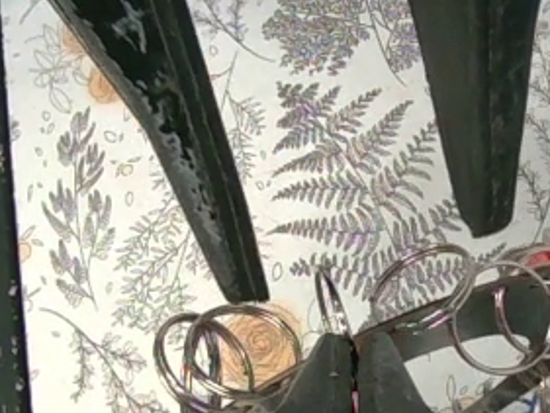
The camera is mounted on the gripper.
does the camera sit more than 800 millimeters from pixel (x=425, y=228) no
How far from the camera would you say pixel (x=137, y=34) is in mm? 115 millimeters
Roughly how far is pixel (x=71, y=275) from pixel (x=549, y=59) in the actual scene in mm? 257 millimeters
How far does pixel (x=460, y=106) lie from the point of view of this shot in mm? 133 millimeters
